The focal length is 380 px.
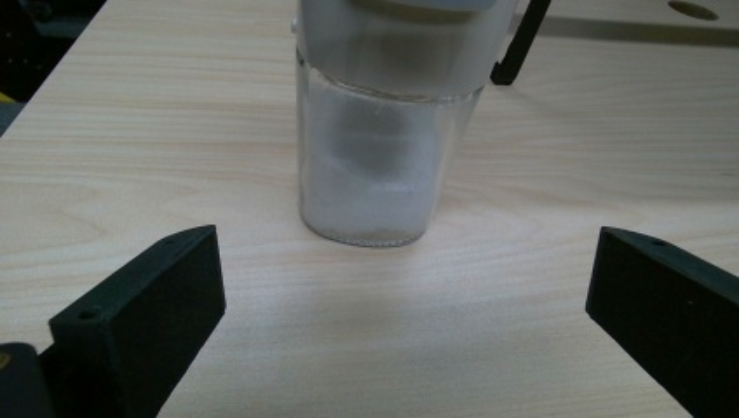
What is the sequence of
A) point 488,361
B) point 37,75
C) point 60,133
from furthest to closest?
point 37,75, point 60,133, point 488,361

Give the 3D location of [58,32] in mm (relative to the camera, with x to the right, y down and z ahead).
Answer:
(-1020, -581, 1231)

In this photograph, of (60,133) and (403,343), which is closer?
(403,343)

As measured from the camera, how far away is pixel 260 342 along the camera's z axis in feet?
0.520

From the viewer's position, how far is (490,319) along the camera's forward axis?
0.177m

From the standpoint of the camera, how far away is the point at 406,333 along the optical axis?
0.551 feet

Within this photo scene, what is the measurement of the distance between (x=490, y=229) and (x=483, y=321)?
0.189ft

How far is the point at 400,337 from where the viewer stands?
167 mm

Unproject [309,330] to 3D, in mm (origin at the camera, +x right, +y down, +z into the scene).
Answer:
(-26, 52, 164)

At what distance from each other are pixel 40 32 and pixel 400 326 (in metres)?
1.627

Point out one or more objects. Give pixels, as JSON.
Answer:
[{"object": "jar", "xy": [384, 148]}]

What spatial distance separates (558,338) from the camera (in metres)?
0.174

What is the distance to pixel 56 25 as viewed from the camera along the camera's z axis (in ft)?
4.126

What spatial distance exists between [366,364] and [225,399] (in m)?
0.056

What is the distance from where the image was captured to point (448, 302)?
18.0 cm

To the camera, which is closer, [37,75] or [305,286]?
[305,286]

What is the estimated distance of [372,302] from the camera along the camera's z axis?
176 millimetres

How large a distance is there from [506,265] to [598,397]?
69 millimetres
